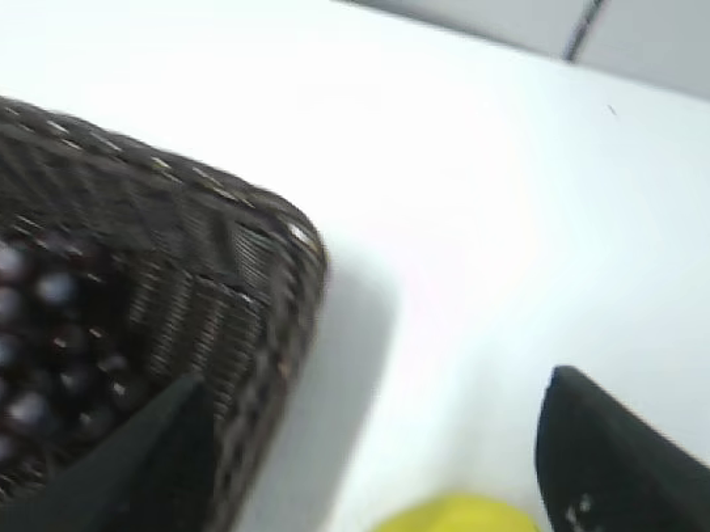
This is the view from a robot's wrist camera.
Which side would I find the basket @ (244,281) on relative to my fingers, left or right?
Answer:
left
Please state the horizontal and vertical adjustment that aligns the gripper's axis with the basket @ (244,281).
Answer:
left by 6.3 cm, then down by 5.4 cm
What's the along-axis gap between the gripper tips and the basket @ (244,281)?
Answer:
19.4 cm
